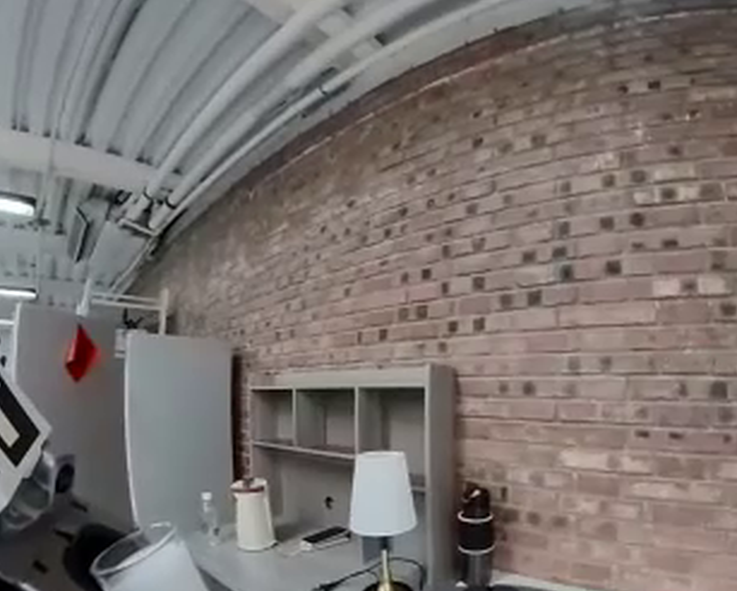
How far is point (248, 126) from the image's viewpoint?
1871mm

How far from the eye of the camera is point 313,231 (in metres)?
1.670

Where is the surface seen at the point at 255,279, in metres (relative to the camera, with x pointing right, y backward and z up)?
(-0.572, -1.983, 0.091)

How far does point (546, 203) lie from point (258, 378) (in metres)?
1.185

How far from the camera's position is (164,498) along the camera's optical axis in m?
1.482

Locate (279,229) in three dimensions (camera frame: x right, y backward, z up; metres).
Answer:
(-0.428, -1.897, 0.321)

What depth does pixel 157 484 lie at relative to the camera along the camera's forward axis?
148.4 centimetres

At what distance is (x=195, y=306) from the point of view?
2614mm

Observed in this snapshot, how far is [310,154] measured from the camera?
1.854 m

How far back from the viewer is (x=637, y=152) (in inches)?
30.45

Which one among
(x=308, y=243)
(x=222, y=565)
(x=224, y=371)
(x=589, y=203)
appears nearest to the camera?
(x=589, y=203)

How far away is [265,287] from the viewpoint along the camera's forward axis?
188.6 cm

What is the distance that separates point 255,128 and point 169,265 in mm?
1869

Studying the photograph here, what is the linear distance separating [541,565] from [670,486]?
1.297ft

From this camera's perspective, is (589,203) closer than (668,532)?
No

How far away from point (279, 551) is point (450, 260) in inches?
42.47

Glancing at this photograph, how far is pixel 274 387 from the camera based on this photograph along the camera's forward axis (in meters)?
1.357

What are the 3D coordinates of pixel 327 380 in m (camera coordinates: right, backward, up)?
(-0.135, -1.169, -0.261)

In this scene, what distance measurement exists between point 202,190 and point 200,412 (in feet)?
4.584

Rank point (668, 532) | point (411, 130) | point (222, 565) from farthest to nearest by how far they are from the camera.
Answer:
1. point (411, 130)
2. point (222, 565)
3. point (668, 532)

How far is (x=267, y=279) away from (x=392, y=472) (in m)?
1.336

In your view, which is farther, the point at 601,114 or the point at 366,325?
the point at 366,325

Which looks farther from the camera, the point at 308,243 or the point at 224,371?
the point at 224,371
